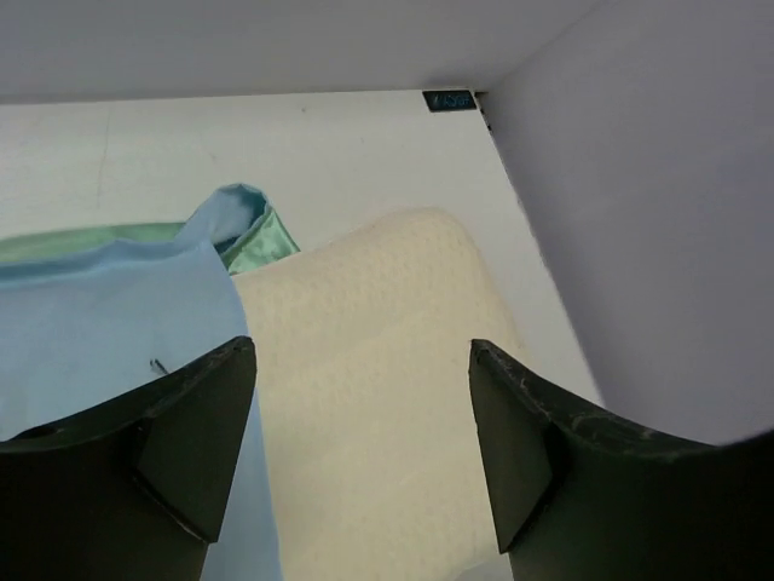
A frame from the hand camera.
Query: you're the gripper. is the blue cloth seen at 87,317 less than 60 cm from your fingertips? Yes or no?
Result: yes
